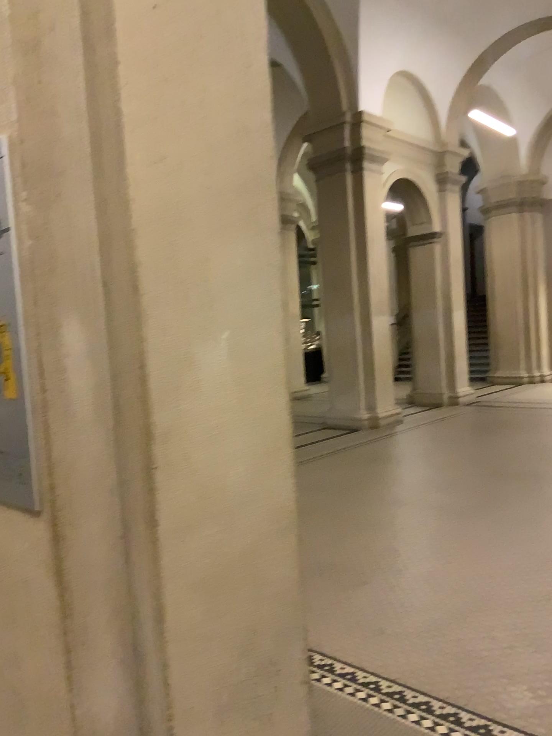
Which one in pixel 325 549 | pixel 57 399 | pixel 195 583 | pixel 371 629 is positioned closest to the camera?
pixel 57 399

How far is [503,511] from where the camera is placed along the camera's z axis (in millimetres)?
4680

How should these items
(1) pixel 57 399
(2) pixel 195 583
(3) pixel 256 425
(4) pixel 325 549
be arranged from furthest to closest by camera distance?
1. (4) pixel 325 549
2. (3) pixel 256 425
3. (2) pixel 195 583
4. (1) pixel 57 399

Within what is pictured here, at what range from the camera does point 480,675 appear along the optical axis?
2648mm

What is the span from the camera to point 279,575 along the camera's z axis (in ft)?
5.97

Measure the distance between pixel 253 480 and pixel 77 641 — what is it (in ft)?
1.98

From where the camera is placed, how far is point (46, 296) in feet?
4.79

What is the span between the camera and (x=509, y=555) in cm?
392

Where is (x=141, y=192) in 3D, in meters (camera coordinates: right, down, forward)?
(-0.32, -0.40, 1.47)

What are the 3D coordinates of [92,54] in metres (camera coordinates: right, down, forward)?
(-0.45, -0.76, 1.51)

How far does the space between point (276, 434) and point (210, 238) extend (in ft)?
1.99

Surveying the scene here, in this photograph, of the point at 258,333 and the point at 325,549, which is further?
the point at 325,549

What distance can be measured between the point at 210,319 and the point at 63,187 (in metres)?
0.49

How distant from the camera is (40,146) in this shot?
4.76 feet

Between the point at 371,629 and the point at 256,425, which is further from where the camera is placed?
the point at 371,629

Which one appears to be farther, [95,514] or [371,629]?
[371,629]

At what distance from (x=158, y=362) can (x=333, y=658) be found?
202 centimetres

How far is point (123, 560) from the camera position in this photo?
1601 mm

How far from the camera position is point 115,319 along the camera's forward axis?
1.54 m

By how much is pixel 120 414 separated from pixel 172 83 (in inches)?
33.6

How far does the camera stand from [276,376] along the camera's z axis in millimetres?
1836

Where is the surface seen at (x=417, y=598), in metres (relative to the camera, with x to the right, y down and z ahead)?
(0.80, 1.34, 3.42)

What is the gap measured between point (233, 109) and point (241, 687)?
63.6 inches
